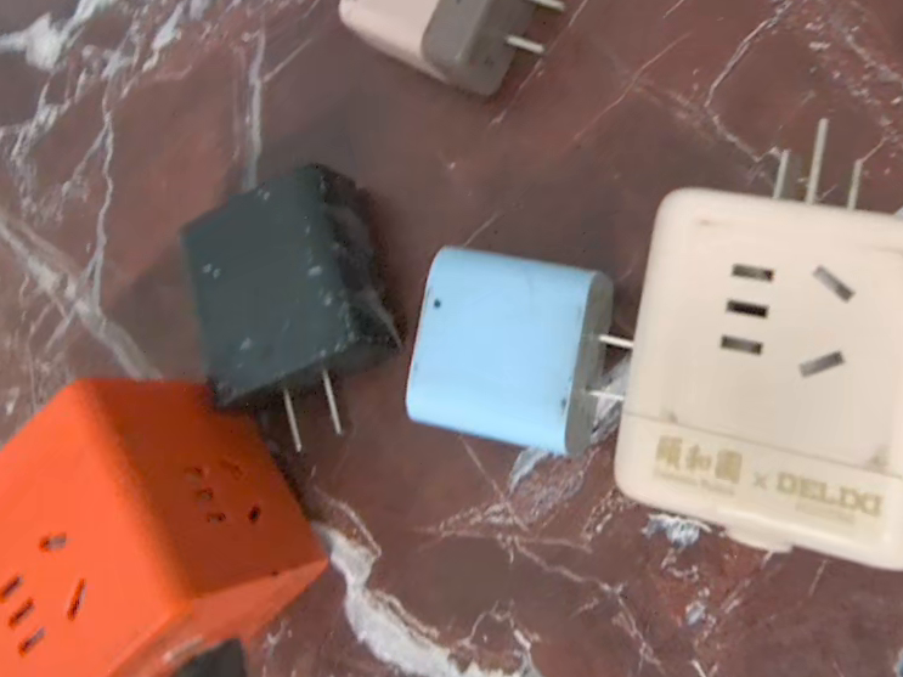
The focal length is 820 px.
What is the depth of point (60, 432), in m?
0.191
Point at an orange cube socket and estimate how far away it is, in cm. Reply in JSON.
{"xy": [119, 567], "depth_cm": 17.9}
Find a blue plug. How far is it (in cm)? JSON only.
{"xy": [504, 353], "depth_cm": 19.7}
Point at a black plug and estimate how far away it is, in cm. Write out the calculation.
Location: (286, 286)
Edge pixels: (202, 333), (382, 285)
Size in the image = √((382 - 202)² + (333 - 285)²) = 186 px
Actual size ≈ 5.0 cm
Distance from the camera = focal length · actual size / size in the image = 820 · 5.0 / 186 = 22.0 cm
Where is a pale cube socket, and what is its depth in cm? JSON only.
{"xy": [790, 376], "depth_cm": 14.9}
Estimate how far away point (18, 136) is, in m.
0.296
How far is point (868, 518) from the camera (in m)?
0.140
